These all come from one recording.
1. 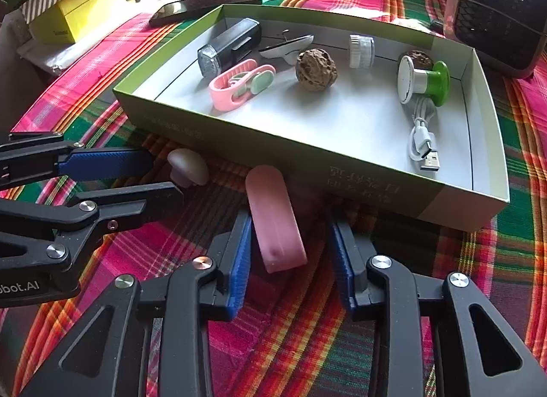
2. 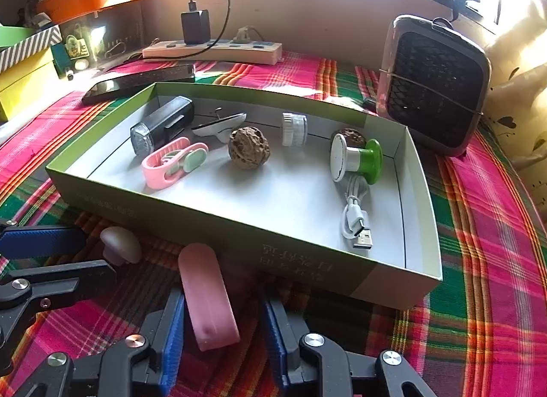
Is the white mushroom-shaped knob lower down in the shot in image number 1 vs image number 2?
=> no
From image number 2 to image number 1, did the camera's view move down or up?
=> down
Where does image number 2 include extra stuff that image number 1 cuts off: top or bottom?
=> top
